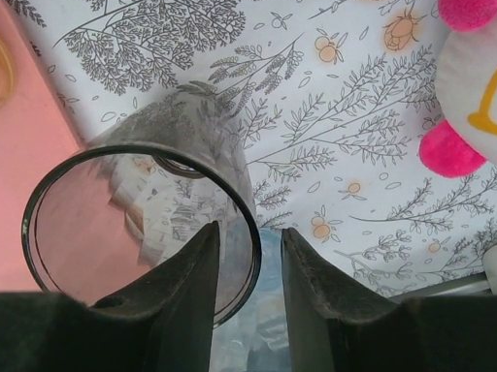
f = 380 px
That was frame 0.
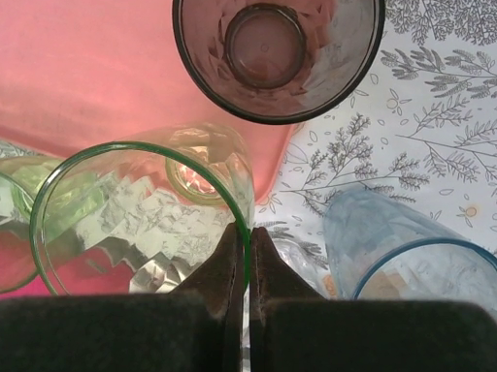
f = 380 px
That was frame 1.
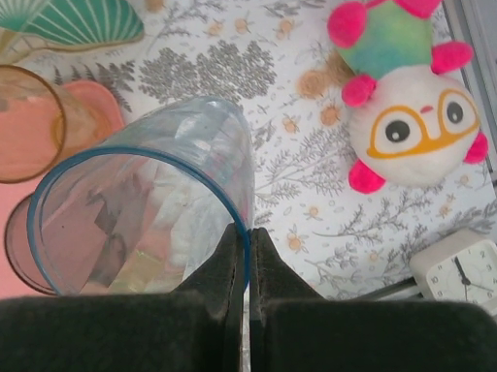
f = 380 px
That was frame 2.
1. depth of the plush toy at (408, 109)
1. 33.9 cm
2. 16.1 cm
1
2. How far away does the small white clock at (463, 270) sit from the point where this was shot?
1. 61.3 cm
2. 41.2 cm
2
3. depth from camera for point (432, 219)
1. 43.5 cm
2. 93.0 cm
1
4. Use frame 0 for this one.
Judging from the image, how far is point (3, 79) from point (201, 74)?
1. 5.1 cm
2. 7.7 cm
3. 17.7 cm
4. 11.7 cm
4
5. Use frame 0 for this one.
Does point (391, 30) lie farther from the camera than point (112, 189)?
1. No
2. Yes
1
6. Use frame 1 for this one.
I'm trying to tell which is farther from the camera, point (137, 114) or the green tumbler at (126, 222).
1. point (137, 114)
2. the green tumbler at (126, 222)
1
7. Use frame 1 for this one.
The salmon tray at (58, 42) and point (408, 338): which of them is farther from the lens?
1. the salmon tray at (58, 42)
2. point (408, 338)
1
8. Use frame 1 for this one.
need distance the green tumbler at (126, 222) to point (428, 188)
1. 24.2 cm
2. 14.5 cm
1
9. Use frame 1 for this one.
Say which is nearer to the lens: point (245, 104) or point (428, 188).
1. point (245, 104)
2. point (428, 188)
1
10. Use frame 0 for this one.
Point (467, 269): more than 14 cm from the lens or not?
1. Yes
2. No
1
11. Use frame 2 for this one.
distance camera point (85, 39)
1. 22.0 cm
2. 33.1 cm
2
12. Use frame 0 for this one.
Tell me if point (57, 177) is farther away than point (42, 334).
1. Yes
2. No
1
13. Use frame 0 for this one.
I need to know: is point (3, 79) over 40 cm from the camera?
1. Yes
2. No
2
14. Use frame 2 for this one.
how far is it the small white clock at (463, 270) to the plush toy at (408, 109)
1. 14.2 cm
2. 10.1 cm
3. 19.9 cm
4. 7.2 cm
3
